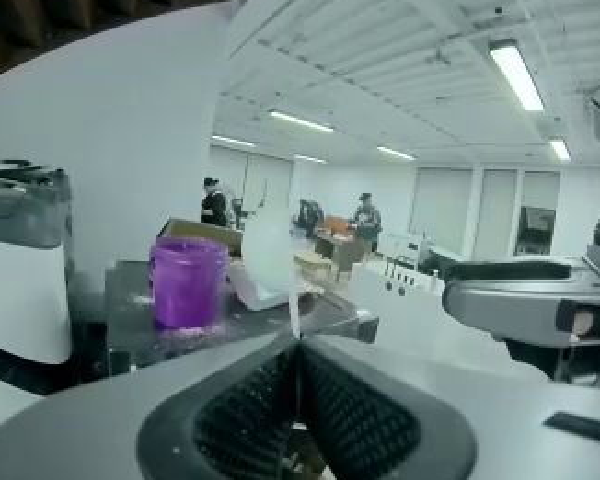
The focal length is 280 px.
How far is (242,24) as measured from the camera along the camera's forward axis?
170.9 cm

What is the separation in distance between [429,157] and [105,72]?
5542 mm

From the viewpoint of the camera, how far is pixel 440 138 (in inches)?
175.11

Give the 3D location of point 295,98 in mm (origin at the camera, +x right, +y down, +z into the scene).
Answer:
(-63, -2130, 3846)

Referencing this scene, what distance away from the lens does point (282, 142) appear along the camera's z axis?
5.260m

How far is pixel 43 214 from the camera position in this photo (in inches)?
19.69

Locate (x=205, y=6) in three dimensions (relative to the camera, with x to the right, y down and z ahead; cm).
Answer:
(-67.2, -162.6, 148.4)

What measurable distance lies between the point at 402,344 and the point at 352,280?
3.549 ft

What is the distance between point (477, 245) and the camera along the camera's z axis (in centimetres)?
517.4

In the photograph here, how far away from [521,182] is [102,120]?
20.874ft

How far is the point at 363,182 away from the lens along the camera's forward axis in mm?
6010

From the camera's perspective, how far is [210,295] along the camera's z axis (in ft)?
1.910

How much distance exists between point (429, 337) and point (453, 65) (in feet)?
9.145

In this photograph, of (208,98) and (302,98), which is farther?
(302,98)

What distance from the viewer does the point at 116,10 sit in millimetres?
1122

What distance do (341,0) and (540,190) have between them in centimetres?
504.5

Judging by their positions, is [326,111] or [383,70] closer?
[383,70]

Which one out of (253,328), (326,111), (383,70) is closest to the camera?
(253,328)

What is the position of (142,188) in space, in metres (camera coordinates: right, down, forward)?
(-1.059, -0.324, 1.696)

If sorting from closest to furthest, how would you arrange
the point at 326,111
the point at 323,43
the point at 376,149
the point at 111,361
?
1. the point at 111,361
2. the point at 323,43
3. the point at 326,111
4. the point at 376,149

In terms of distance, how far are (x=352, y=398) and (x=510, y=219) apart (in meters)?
6.230

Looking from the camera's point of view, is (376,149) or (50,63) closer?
(50,63)

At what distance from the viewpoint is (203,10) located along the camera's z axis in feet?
4.877
